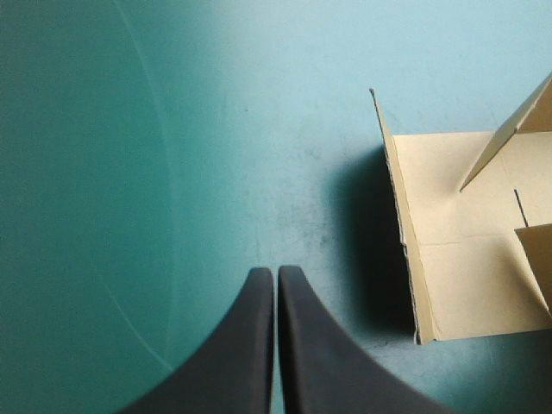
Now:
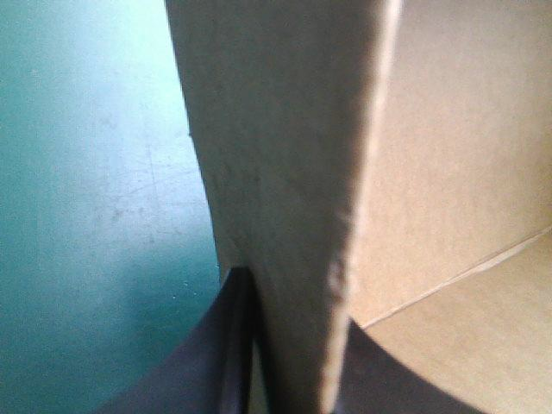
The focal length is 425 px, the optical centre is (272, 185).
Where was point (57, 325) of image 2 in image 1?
hidden
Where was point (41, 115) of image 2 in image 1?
[263, 145]
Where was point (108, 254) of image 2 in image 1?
[323, 278]
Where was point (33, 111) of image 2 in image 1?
[256, 142]
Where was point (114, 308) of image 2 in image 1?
hidden
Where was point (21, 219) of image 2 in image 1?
[249, 240]
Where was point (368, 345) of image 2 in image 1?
on the gripper
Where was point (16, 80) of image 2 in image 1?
[242, 115]
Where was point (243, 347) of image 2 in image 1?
on the gripper
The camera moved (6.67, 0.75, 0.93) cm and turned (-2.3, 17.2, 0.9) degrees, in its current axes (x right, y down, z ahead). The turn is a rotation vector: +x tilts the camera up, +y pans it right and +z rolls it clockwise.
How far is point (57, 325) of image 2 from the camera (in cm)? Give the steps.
Same point in image 1: hidden, so can't triangulate
Estimated depth ≈ 31.1 cm
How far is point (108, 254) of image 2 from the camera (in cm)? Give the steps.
Same point in image 1: (323, 278)
Lens distortion: small
With the camera's turn undone = (323, 278) rotated by (2.3, -17.2, -0.9) degrees = (196, 261)
Shift in x = 196 − 108 = 88 px
Pixels from centre = 196 − 272 = -76 px
Depth = (focal length × move right − pixels from centre × move ahead) / shift = (425 × 6.67 − (-76) × 0.93) / 88 = (2834.75 − (-70.68)) / 88 = 2905.43 / 88 = 33.0 cm
